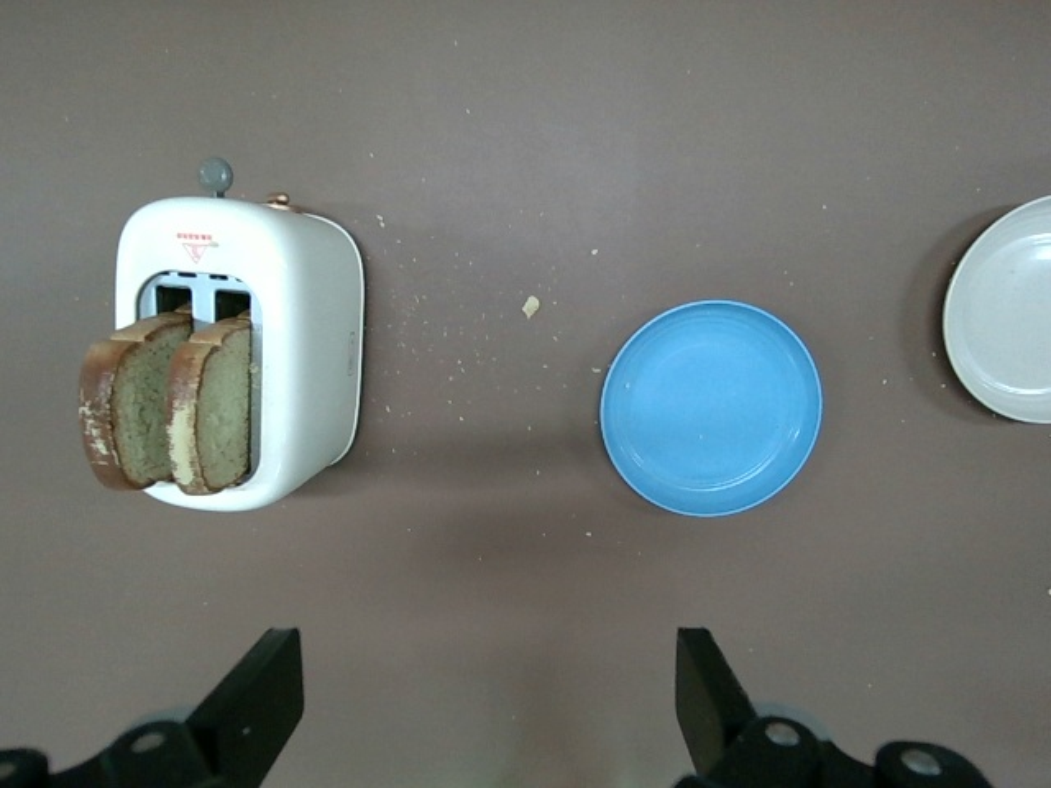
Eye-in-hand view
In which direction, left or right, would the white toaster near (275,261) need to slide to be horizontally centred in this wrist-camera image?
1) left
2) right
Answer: 2)
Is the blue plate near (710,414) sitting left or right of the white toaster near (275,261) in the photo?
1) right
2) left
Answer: 1)
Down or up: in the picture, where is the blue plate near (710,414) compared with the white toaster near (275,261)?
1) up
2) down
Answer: 2)
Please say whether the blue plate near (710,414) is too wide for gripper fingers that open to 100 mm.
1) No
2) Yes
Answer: 2)
